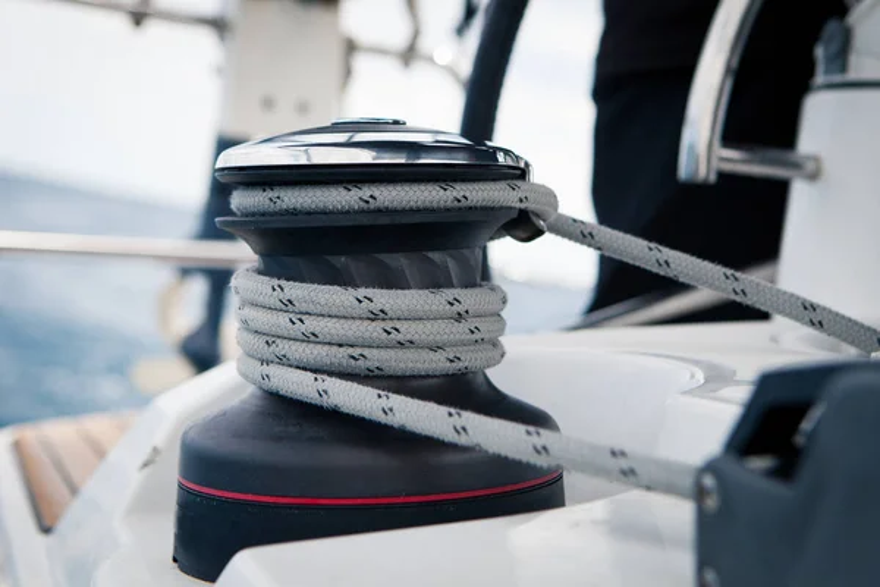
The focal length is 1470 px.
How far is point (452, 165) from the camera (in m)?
0.61
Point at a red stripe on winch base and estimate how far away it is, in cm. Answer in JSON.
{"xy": [363, 501], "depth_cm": 60.0}
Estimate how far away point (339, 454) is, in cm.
60.1
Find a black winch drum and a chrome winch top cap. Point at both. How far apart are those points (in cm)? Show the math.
Black winch drum: at (320, 445), depth: about 60.5 cm
Chrome winch top cap: at (367, 154), depth: about 60.5 cm
Gap in the image plane: about 12.1 cm
Depth gap = 60.5 - 60.5 = 0.0 cm
Distance = sqrt(gap in the image plane^2 + depth gap^2) = sqrt(12.1^2 + 0.0^2) = 12.1 cm
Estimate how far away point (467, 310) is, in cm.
64.0
